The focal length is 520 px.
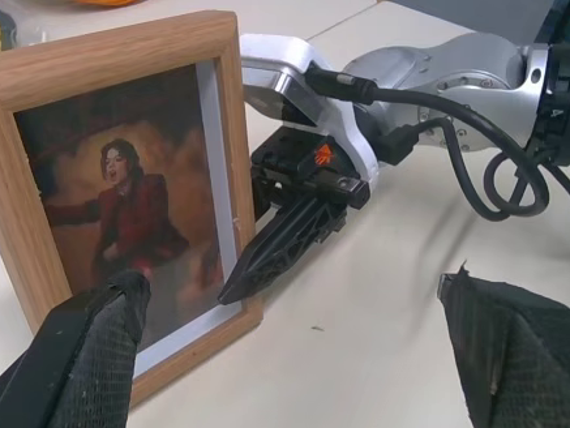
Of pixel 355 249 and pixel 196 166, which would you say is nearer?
pixel 196 166

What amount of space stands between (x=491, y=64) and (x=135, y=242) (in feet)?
0.670

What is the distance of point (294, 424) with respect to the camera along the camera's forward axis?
9.66 inches

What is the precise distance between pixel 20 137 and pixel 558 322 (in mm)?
155

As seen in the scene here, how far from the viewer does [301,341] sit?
0.280 metres

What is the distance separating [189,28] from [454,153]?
156 millimetres

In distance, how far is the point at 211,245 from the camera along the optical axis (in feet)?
0.791

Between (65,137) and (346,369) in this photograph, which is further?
(346,369)

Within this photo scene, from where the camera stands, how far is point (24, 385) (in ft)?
0.200

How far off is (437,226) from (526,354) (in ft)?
0.965

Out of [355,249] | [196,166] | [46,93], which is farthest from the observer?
[355,249]

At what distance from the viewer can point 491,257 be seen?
0.341m

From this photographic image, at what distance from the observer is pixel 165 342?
0.804 ft

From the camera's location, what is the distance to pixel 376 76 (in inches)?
11.42

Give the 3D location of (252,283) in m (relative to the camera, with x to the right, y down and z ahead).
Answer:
(-0.016, 0.035, 0.250)

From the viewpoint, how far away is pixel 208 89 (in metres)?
0.207

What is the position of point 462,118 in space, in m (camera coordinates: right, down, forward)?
(0.083, -0.045, 0.250)

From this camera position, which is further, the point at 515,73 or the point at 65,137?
the point at 515,73

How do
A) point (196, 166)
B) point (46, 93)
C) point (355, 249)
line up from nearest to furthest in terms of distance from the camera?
point (46, 93)
point (196, 166)
point (355, 249)

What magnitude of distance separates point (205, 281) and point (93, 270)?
6.1cm

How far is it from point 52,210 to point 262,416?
141 mm

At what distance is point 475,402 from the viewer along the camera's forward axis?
90 mm

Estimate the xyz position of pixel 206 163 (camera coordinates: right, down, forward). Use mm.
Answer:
(-34, -21, 223)
